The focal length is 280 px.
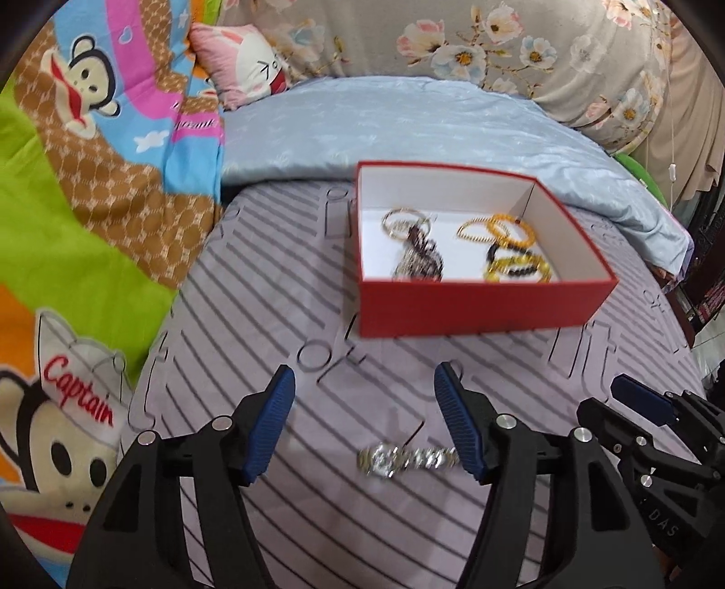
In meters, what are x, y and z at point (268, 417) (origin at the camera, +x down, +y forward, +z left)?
(0.042, 0.085, 0.032)

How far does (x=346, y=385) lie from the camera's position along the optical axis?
0.188 metres

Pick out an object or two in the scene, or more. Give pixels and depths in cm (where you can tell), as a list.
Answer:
- box (480, 303): 17.7 cm
- sheet (272, 317): 22.2 cm
- pale blue quilt (408, 122): 47.8 cm
- dark bead strand (418, 261)
- thin gold ring-shaped bangle (399, 222)
- cartoon monkey blanket (90, 149)

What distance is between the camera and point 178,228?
315 millimetres

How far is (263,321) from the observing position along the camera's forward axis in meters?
0.219

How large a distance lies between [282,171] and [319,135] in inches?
4.64

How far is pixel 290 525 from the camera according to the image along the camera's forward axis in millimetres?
123

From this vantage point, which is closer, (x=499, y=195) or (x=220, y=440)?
(x=220, y=440)

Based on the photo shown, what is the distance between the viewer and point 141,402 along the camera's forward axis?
0.532ft

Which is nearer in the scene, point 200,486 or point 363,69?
point 200,486

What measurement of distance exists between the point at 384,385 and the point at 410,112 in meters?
0.610

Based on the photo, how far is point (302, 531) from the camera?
4.78 inches

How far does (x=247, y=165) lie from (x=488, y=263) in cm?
34.3

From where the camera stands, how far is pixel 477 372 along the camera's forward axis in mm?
192

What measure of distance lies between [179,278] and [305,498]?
304 millimetres

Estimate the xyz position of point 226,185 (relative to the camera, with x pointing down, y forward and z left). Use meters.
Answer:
(-0.162, 0.355, 0.200)

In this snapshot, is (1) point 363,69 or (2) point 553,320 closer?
(2) point 553,320

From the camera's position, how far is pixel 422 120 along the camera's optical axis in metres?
0.497
